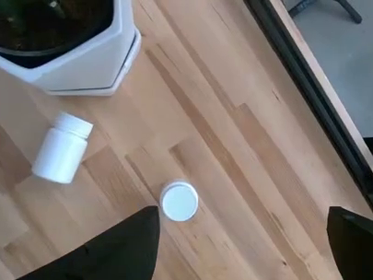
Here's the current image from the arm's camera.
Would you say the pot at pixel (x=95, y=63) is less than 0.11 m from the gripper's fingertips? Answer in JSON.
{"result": false}
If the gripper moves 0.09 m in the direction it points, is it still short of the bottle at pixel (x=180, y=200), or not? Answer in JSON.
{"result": true}
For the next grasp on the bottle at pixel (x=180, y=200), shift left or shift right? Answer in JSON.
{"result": "left"}
